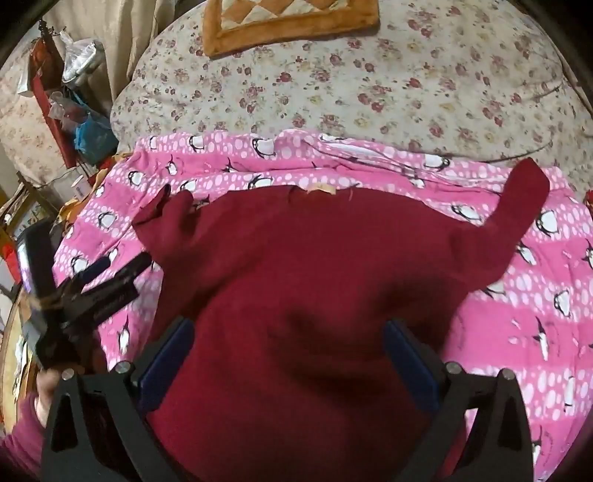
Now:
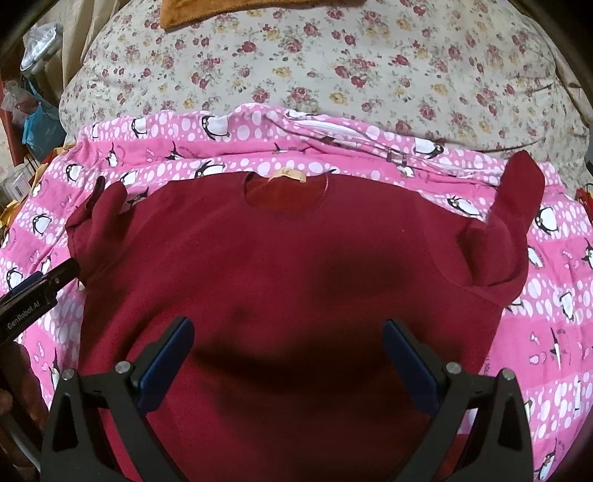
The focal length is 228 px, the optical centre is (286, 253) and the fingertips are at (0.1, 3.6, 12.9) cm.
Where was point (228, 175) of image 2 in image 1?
[276, 188]
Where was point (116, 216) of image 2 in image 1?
[185, 216]
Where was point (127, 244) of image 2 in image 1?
[196, 239]
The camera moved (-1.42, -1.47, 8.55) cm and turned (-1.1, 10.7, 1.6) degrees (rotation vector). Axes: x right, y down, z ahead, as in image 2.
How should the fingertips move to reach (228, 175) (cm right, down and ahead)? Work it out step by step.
In image 1: (276, 188)
Lens distortion: small
Corrected for the turn = (276, 188) rotated by (1.1, -10.7, -1.6) degrees = (230, 182)
Shift in y = 182 - 175 = 7 px, too small to triangulate
Estimated depth ≈ 28.7 cm
Right of the camera ≈ -7.8 cm
Down from the camera ≈ -10.5 cm
From the fingertips = (right, down, depth) - fingertips = (-7.8, -10.5, 28.7) - (0.1, 3.6, 12.9) = (-7.9, -14.1, 15.8) cm
Would the fingertips close on that exact spot? no
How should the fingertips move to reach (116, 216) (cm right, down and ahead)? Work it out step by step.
In image 1: (185, 216)
Lens distortion: too large to triangulate
Estimated depth ≈ 23.0 cm
Right of the camera ≈ -21.8 cm
Down from the camera ≈ -4.8 cm
From the fingertips = (right, down, depth) - fingertips = (-21.8, -4.8, 23.0) - (0.1, 3.6, 12.9) = (-21.9, -8.4, 10.1) cm
Would the fingertips close on that exact spot? no
